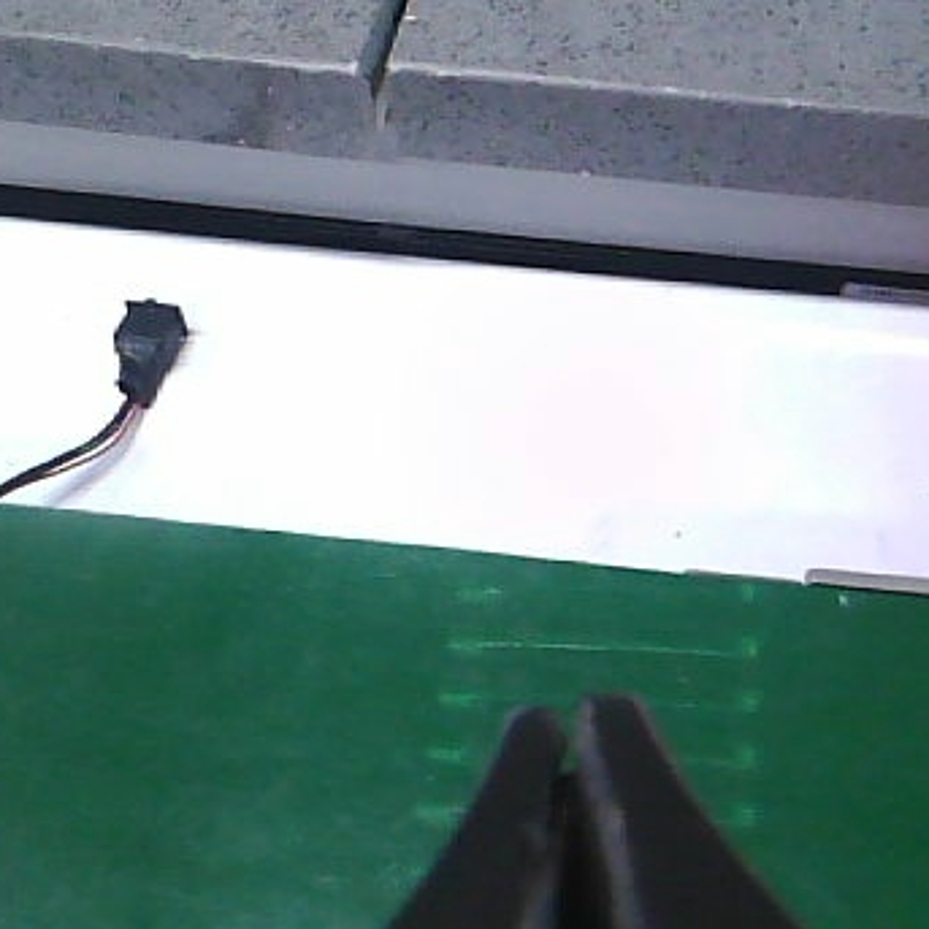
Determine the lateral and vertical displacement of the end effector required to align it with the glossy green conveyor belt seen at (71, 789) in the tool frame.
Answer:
120mm left, 117mm down
